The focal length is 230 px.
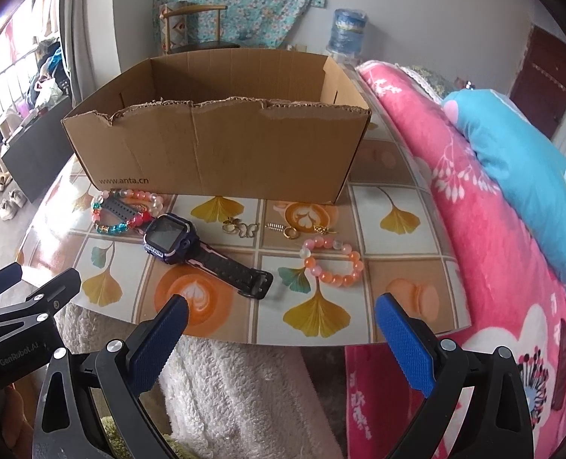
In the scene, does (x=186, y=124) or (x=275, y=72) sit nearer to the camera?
(x=186, y=124)

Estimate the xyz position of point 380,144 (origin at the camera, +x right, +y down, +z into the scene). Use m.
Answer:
(0.148, -0.129, 0.311)

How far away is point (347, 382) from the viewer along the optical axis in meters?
0.48

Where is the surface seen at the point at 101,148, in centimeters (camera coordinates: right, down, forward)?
(-18.4, -8.2, 16.9)

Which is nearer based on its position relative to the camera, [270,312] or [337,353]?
[270,312]

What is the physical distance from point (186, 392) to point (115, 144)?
0.23 metres

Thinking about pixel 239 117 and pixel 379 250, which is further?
pixel 379 250

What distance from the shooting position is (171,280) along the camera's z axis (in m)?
0.17

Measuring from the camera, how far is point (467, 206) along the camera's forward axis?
24.9 cm

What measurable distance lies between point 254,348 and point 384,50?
2.09m

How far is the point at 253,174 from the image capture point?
207mm

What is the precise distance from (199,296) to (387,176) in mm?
257

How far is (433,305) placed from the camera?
179 mm

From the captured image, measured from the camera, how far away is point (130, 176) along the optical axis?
8.04 inches

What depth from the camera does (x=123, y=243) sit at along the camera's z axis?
0.611 ft

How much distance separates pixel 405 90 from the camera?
43.9 cm

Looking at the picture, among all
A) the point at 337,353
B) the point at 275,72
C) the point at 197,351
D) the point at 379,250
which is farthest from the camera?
the point at 337,353

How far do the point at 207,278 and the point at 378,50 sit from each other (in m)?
2.04

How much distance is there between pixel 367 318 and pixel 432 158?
308mm

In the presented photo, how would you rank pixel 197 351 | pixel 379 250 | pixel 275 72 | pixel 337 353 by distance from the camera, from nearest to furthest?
1. pixel 197 351
2. pixel 379 250
3. pixel 275 72
4. pixel 337 353

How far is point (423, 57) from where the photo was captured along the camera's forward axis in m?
1.26

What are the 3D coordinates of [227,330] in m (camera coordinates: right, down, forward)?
(-0.041, 0.075, 0.157)
